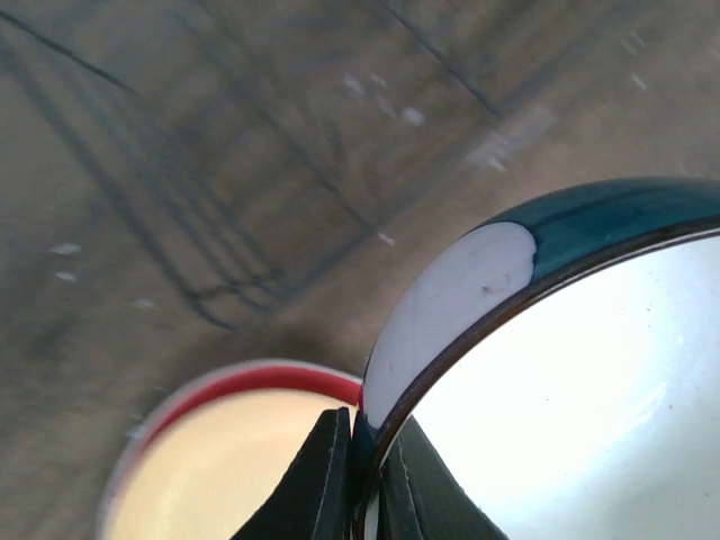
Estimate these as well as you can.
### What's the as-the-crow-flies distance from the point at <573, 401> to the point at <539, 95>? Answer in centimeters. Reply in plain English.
As the crow flies, the point at <573, 401> to the point at <539, 95> is 24.7 cm.

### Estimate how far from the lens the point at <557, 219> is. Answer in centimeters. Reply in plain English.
Measured from the camera, the point at <557, 219> is 7.7 cm away.

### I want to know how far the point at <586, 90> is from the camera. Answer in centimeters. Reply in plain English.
From the lens, the point at <586, 90> is about 29.0 cm away.

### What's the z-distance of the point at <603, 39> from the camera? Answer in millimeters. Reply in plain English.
The range from the camera to the point at <603, 39> is 292 mm.

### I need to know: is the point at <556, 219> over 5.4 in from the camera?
no

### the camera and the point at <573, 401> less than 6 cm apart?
no

